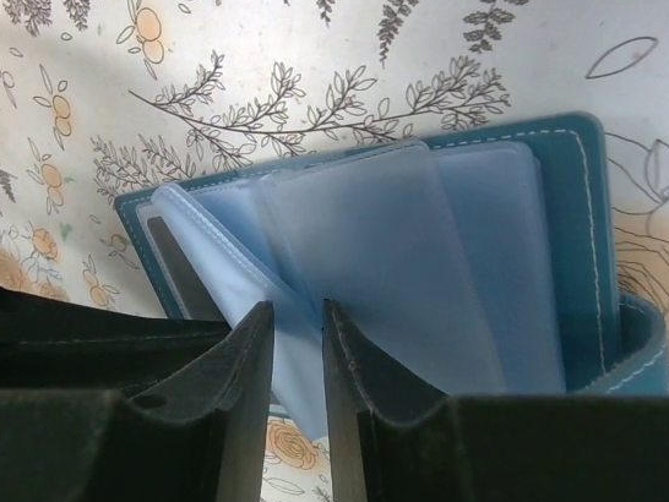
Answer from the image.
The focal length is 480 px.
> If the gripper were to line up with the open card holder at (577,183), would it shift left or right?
right
